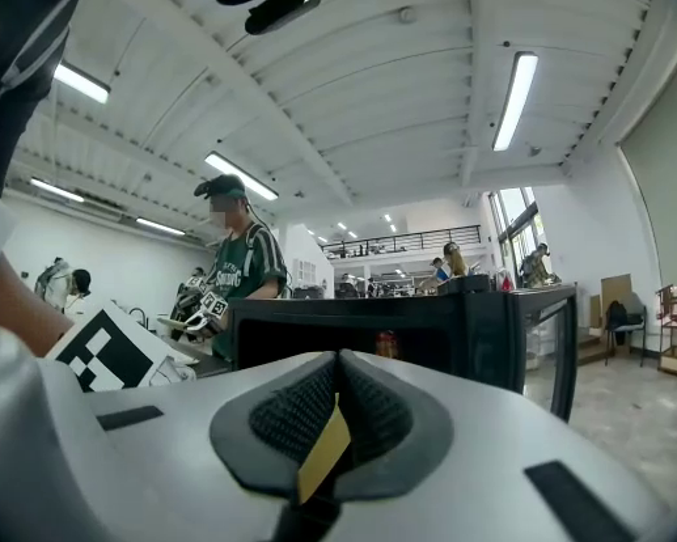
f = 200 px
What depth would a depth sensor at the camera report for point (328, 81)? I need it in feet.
4.4 ft
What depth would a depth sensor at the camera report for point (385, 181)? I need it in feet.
10.0 ft
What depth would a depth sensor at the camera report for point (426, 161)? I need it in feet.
8.2 ft
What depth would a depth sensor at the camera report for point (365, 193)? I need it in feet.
11.2 ft
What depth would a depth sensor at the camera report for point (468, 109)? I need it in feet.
5.0 ft
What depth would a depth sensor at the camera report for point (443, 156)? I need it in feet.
7.7 ft
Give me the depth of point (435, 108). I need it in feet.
5.2 ft
